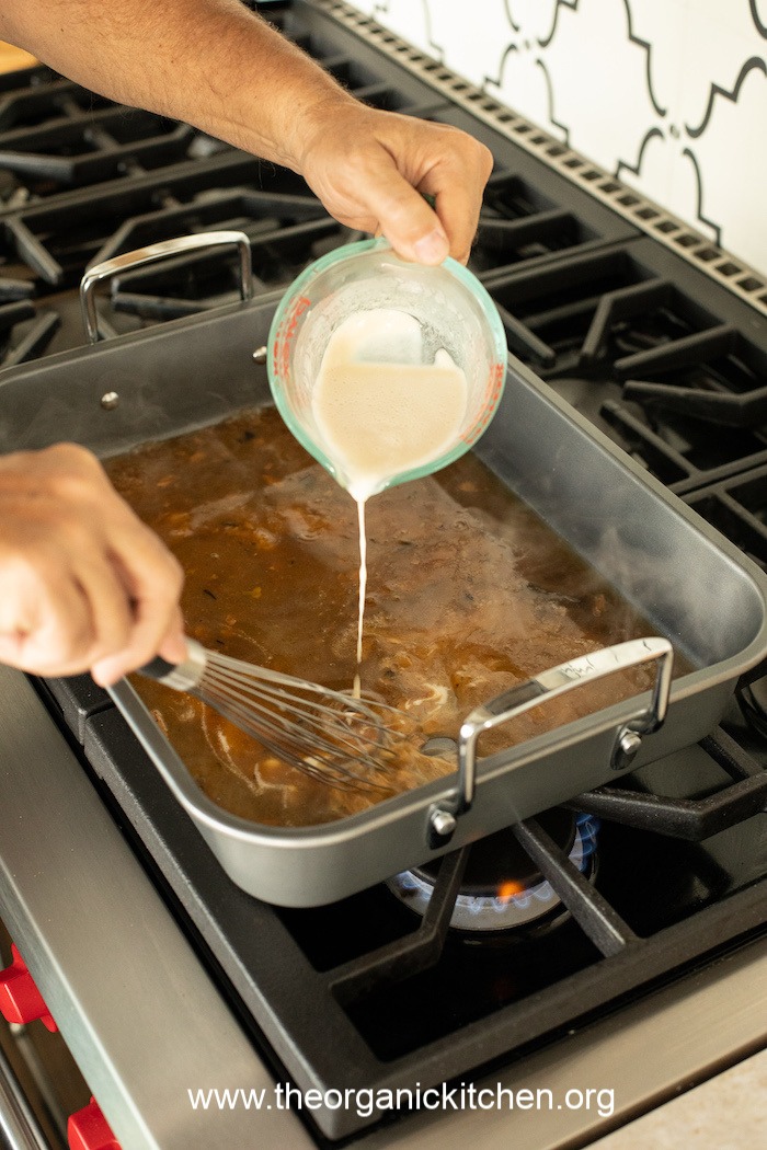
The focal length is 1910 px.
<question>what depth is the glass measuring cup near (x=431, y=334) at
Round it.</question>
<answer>roughly 100 centimeters</answer>
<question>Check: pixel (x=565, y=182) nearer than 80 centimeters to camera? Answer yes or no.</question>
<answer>no</answer>
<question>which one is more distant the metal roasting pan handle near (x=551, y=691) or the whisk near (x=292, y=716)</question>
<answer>the whisk</answer>
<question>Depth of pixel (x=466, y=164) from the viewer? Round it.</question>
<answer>roughly 95 centimeters</answer>
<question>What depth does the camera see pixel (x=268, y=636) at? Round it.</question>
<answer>roughly 101 centimeters</answer>
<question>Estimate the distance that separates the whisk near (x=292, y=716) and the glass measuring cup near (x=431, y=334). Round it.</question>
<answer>roughly 22 centimeters</answer>
